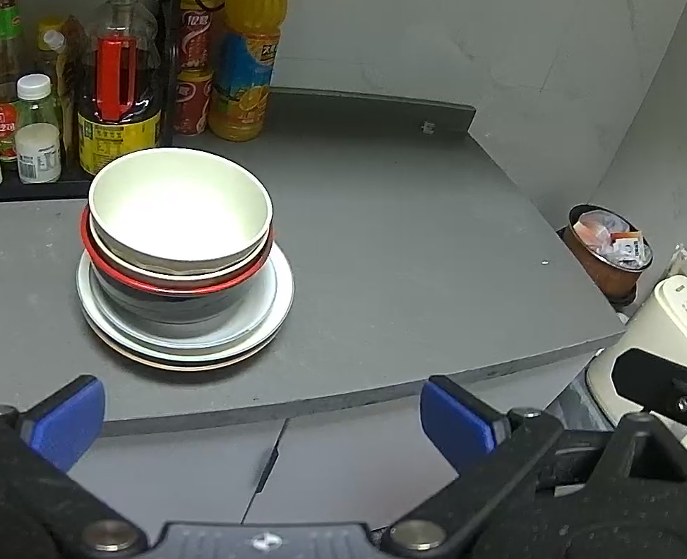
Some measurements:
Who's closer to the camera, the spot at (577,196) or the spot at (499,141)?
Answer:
Going with the spot at (499,141).
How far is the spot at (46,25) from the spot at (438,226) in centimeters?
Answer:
About 55.0 centimeters, straight-line.
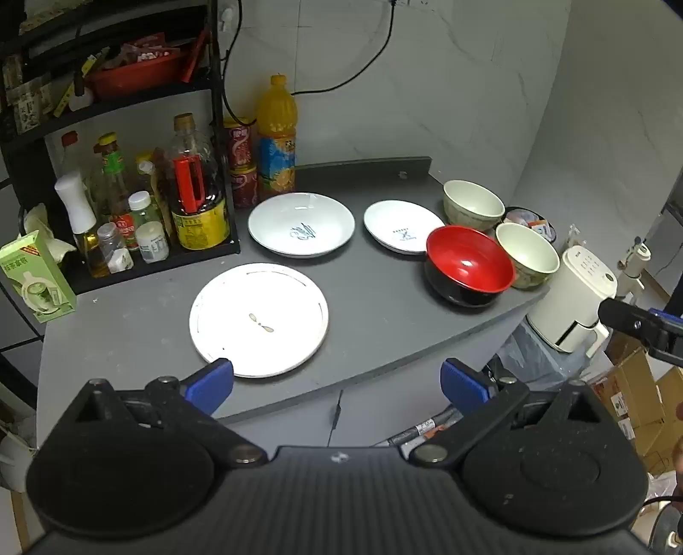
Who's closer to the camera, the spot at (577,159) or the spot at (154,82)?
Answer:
Going with the spot at (154,82).
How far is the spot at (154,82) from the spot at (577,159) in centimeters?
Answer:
About 122.7 centimeters, straight-line.
